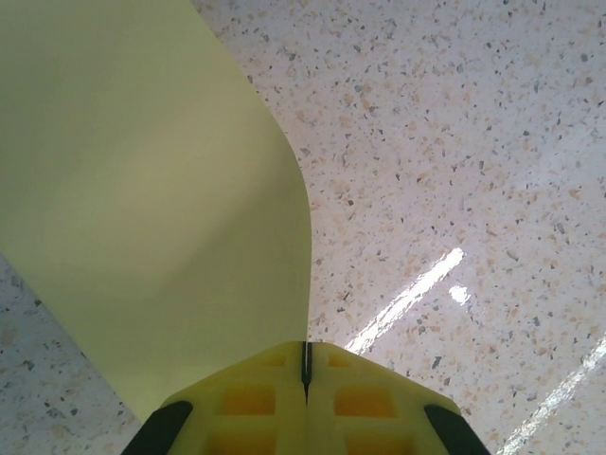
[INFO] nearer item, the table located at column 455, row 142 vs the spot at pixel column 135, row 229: The spot at pixel column 135, row 229
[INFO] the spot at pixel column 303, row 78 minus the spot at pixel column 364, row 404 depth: 2.7 inches
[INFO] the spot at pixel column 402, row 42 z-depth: 5.8 inches
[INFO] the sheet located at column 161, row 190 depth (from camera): 5.0 inches
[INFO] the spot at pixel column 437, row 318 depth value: 5.8 inches
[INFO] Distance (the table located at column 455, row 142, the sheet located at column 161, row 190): 4.6 inches
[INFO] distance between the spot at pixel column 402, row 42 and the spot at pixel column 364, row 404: 5.4 inches
